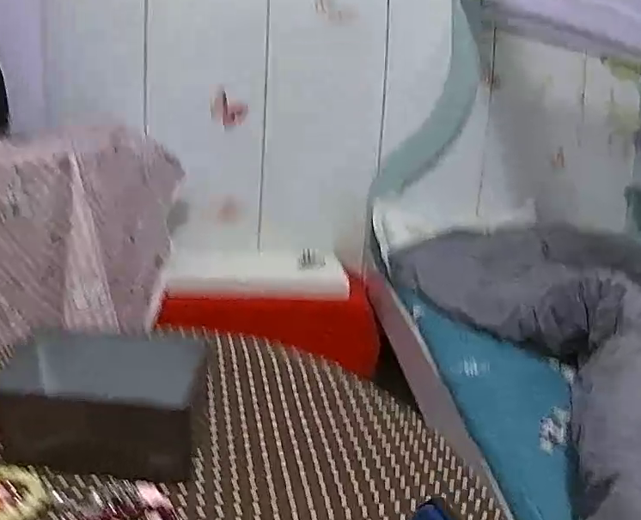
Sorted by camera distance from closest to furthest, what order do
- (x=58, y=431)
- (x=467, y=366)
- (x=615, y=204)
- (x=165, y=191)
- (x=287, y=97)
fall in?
(x=58, y=431)
(x=467, y=366)
(x=165, y=191)
(x=287, y=97)
(x=615, y=204)

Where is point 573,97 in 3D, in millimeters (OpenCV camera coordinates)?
(993, -647, 1817)

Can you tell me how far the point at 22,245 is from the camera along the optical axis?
39.85 inches

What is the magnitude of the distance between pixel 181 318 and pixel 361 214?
73.4 cm

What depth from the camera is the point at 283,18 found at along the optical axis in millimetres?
1635

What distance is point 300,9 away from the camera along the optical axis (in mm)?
1631

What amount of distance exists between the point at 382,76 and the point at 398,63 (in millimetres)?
74

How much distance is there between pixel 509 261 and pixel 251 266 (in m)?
0.803

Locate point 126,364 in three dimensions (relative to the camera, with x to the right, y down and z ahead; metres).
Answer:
(-0.132, 0.070, 0.341)

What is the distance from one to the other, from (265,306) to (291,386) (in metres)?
1.102

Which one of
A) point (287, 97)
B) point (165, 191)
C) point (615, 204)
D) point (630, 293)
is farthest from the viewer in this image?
point (615, 204)

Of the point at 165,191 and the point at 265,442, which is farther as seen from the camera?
the point at 165,191

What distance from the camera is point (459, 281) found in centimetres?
140.6

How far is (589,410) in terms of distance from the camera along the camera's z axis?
77.3 centimetres

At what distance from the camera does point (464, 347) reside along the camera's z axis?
118.8 centimetres

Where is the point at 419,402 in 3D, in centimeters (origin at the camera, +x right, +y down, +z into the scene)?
(24.7, 32.9, 123.5)

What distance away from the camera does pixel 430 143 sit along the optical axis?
1801mm

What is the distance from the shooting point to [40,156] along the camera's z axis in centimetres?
99.0

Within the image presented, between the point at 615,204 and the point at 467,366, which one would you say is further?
the point at 615,204

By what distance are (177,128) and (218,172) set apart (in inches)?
8.09

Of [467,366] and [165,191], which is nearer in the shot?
[467,366]

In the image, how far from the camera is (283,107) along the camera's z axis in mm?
1726

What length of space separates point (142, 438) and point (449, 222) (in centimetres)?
162.7
